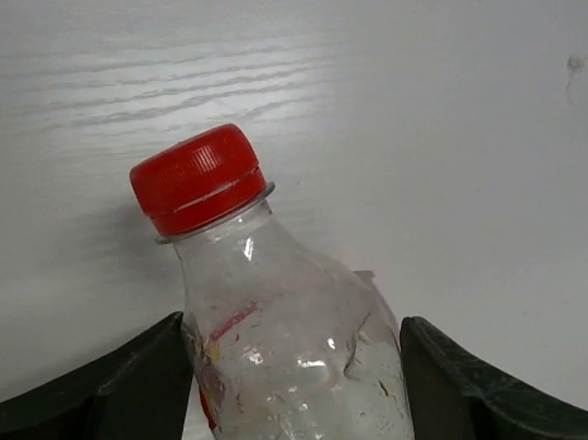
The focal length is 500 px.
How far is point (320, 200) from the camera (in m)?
0.192
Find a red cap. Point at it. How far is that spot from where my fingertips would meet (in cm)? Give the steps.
Where the fingertips would meet: pixel (298, 325), depth ≈ 14.9 cm
Red cap: pixel (197, 180), depth ≈ 11.5 cm
Forward = object depth - fingertip depth = 11.5 - 14.9 = -3.4 cm
Right of the fingertips ≈ -2.2 cm
Down from the fingertips ≈ -3.7 cm
Straight-line distance = √(forward² + right² + down²) = √((-3.4)² + (-2.2)² + (-3.7)²) = 5.5 cm
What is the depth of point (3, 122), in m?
0.147
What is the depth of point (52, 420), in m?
0.071
